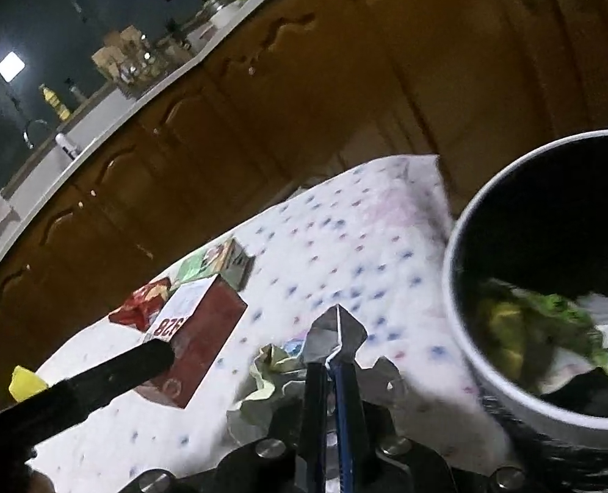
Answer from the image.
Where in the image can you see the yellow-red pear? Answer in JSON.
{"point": null}
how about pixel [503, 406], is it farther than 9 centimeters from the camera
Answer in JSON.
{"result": true}
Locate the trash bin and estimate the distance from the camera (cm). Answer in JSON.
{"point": [500, 387], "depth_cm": 13.2}
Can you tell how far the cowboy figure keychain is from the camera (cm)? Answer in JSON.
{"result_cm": null}
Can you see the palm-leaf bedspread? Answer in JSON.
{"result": false}
